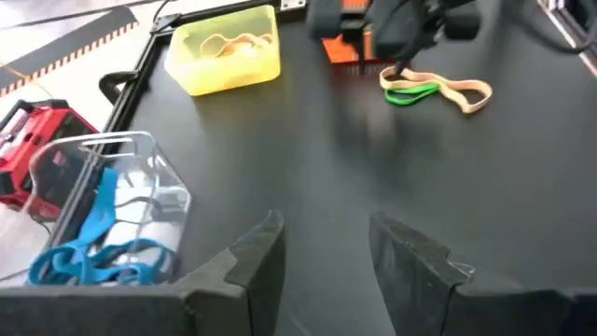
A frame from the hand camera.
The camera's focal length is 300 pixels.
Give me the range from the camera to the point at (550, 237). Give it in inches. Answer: 11.8 inches
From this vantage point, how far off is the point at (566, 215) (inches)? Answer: 12.1 inches
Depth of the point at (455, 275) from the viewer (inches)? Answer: 2.4 inches
